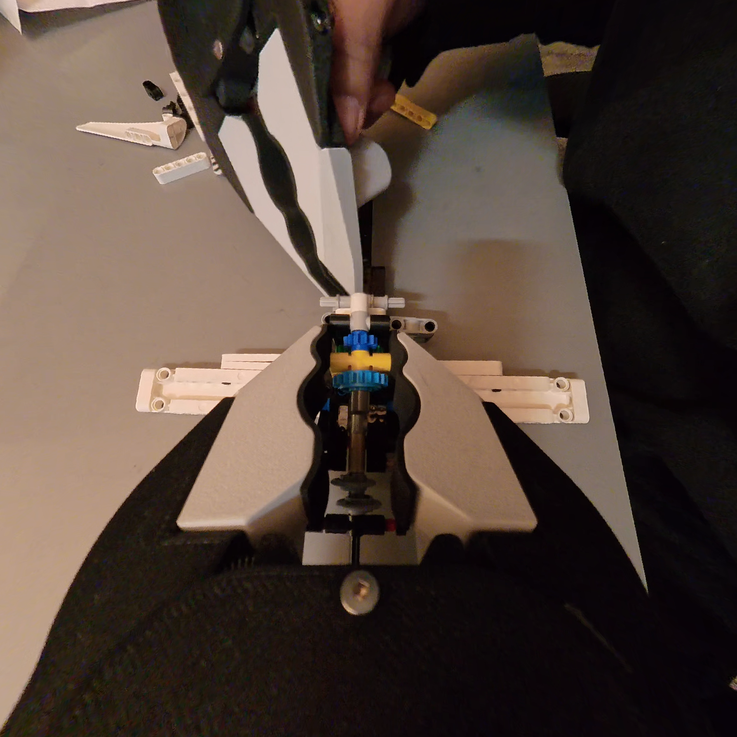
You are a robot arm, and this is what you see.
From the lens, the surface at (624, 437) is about 188 mm away.
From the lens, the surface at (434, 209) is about 232 mm away.
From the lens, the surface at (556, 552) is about 60 mm away.
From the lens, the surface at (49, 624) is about 146 mm away.
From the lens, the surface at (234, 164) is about 168 mm away.
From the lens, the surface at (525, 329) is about 199 mm away.
